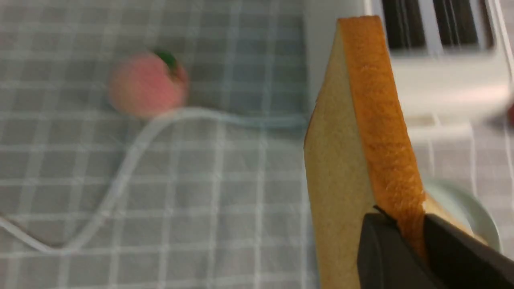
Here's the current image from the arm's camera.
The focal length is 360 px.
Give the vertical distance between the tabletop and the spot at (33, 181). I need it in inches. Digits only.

0.0

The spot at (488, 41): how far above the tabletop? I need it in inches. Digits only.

6.3

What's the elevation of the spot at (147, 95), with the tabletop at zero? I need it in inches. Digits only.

2.6

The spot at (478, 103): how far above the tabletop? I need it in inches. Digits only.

6.0

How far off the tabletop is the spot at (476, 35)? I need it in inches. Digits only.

6.2

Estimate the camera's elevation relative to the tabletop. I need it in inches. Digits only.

15.7

